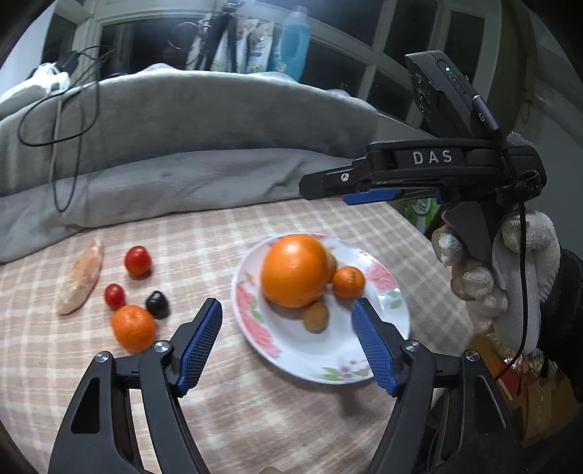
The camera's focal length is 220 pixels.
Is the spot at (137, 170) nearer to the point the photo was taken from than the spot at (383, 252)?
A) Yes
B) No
A

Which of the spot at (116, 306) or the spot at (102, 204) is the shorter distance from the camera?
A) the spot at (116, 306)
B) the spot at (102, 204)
A

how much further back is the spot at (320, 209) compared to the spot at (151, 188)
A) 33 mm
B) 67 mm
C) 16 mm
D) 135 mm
D

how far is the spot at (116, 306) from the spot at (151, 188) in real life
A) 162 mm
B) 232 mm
A

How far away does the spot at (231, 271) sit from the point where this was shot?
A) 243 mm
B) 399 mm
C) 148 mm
A

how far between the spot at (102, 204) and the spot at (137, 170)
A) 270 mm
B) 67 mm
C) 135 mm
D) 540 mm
B

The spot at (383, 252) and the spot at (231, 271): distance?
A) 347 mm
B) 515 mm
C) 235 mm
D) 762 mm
C

